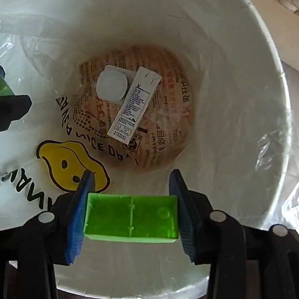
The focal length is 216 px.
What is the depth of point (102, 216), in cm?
9.3
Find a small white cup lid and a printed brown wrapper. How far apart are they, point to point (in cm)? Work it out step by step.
Small white cup lid: at (110, 86), depth: about 32.3 cm
Printed brown wrapper: at (168, 112), depth: about 35.9 cm
Offset in the image plane: about 10.1 cm
Depth offset = 35.9 - 32.3 = 3.6 cm
Straight-line distance = sqrt(offset in the image plane^2 + depth offset^2) = sqrt(10.1^2 + 3.6^2) = 10.7 cm
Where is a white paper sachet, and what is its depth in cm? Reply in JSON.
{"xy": [133, 109], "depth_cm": 32.6}
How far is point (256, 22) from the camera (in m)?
0.07
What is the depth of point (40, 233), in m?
0.07
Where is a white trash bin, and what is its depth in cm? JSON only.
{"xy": [221, 35], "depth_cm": 10.5}
